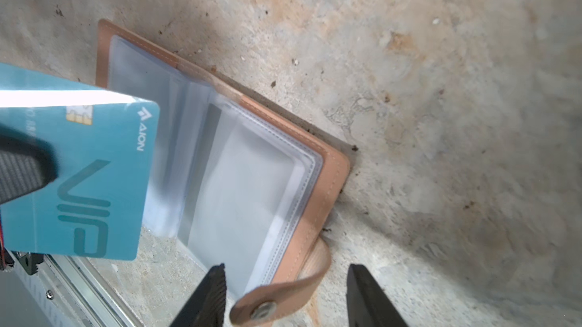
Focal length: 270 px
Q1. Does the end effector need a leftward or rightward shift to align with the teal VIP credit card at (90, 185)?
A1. left

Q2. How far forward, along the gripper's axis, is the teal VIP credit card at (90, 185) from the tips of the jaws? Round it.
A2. 3 centimeters

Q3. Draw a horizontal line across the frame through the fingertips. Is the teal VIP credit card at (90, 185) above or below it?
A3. above

